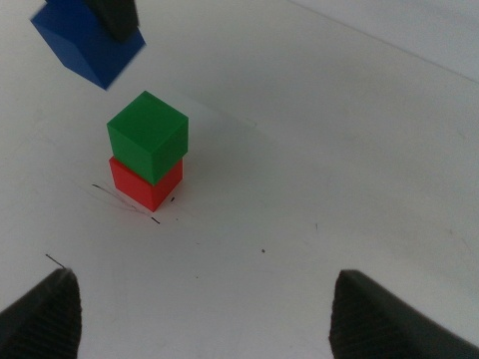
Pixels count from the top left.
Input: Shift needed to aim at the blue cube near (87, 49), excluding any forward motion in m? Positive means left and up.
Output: [+0.068, +0.052]
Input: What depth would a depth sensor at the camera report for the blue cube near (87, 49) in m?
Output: 0.287
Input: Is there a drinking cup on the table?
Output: No, there is no drinking cup on the table.
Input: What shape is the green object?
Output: The green object is a cube.
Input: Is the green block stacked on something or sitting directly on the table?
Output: The green block is stacked on top of another block.
